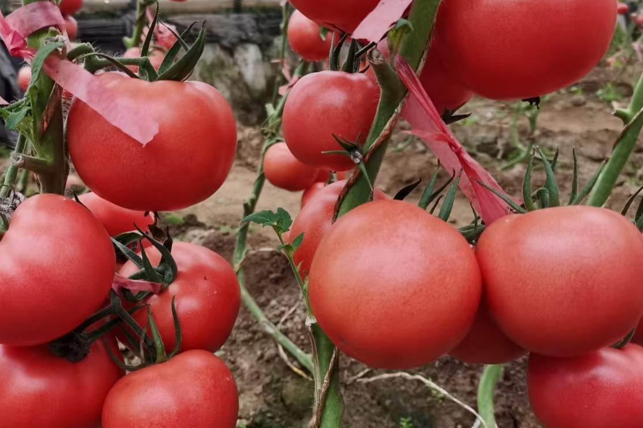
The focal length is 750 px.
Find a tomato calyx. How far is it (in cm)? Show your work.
Location: (549, 184)
Edges: (492, 192), (602, 169)
Size in the image = √((602 − 492)² + (192 − 169)²) = 112 px
True size ≈ 5.3 cm
Depth = focal length × true size ÷ size in the image = 750 × 5.3 ÷ 112 = 35.5 cm
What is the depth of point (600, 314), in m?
0.317
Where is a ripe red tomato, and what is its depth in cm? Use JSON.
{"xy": [525, 23], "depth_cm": 31.7}
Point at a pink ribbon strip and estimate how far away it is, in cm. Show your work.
Location: (449, 148)
Edges: (395, 63), (498, 218)
Size in the image = √((498 − 395)² + (218 − 63)²) = 186 px
True size ≈ 8.5 cm
Depth = focal length × true size ÷ size in the image = 750 × 8.5 ÷ 186 = 34.3 cm
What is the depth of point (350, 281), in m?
0.316
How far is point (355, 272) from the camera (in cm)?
31.6
